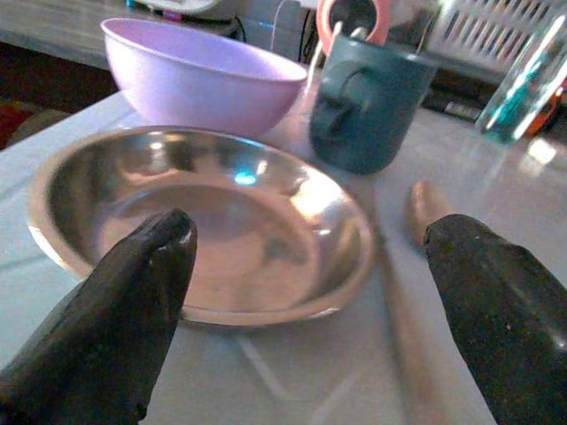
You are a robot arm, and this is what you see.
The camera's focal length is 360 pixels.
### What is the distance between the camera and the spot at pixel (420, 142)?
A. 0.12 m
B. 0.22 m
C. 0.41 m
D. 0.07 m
C. 0.41 m

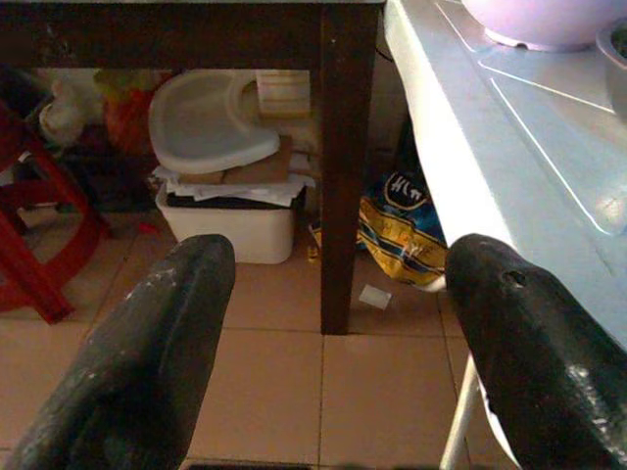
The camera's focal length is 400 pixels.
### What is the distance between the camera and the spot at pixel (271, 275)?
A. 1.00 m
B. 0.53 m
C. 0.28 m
A. 1.00 m

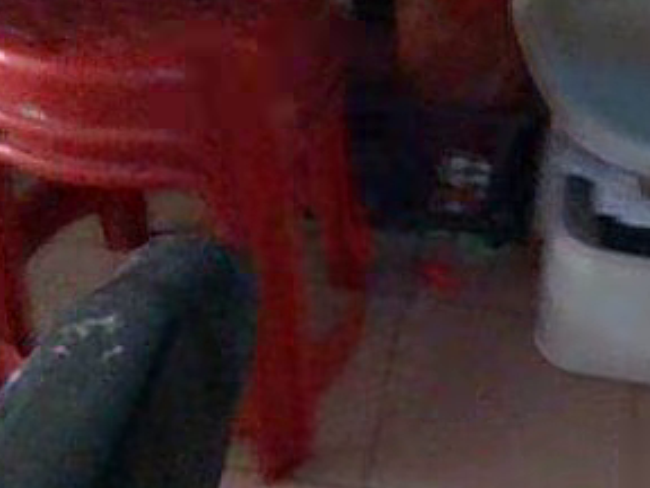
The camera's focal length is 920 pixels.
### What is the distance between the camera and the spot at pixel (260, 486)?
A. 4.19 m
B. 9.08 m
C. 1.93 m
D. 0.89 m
D. 0.89 m

